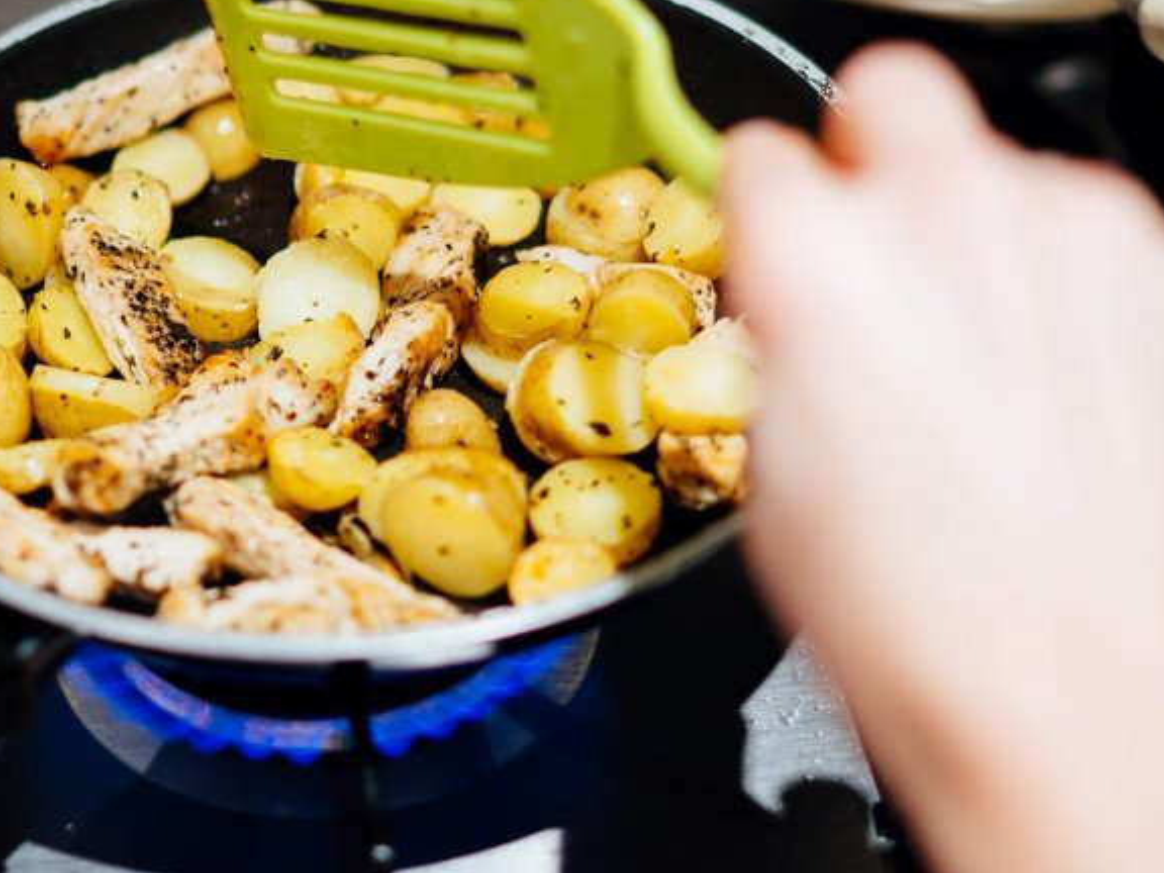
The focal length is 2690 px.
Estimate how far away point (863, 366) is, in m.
0.50
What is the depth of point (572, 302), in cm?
71.0
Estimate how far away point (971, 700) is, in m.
0.48
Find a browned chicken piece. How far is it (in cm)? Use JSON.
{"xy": [300, 607], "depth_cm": 61.5}
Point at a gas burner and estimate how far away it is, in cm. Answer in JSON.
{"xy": [300, 734], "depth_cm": 67.2}
